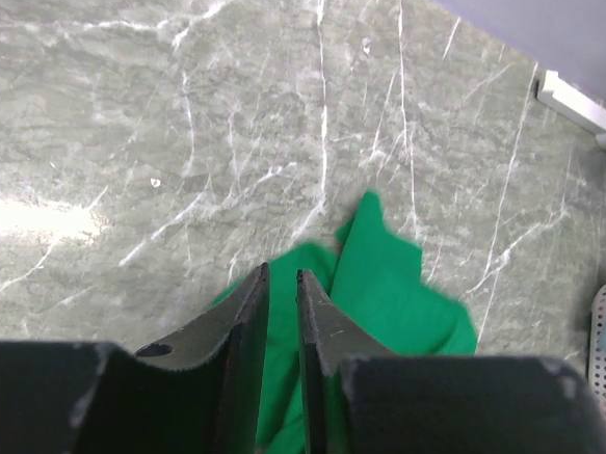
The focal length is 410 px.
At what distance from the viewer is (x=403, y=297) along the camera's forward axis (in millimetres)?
395

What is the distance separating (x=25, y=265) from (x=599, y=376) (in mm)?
659

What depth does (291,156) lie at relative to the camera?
0.364 metres

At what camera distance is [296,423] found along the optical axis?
1.093 feet

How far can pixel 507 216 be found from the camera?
0.499 meters

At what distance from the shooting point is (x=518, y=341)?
0.494 metres

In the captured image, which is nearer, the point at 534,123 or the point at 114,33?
the point at 114,33

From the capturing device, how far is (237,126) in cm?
34.3

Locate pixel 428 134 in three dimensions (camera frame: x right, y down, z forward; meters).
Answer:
(0.137, -0.101, 0.445)

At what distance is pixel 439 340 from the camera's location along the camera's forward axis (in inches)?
16.27

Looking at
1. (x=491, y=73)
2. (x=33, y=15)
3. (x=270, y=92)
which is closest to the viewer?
(x=33, y=15)

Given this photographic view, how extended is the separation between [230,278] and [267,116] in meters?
0.144

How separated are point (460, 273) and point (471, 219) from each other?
0.211 feet

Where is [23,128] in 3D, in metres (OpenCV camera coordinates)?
(-0.189, -0.067, 0.270)

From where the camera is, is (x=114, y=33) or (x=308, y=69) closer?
(x=114, y=33)

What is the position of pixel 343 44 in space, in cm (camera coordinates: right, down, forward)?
(4.0, -18.0, 39.9)

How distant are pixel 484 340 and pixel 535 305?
0.339 ft

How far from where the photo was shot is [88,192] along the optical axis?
11.28 inches

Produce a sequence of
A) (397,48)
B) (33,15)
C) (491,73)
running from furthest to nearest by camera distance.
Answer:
(491,73)
(397,48)
(33,15)

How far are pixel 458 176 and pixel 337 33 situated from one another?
0.674ft

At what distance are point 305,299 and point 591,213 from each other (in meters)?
0.635

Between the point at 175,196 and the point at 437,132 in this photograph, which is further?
the point at 437,132

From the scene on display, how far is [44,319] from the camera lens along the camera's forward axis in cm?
26.9
